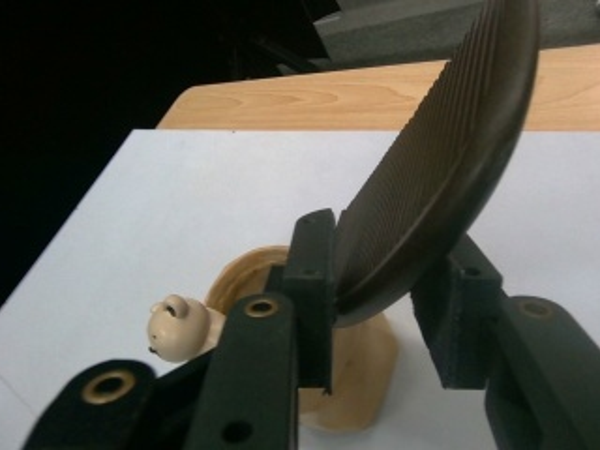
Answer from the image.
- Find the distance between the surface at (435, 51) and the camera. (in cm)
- 132.4cm
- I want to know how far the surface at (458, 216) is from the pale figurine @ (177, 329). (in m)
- 0.136m
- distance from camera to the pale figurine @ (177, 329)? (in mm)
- 168mm
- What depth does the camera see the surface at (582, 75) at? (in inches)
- 10.4in
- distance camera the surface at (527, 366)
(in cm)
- 5.7cm
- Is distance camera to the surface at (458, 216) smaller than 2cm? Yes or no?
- no
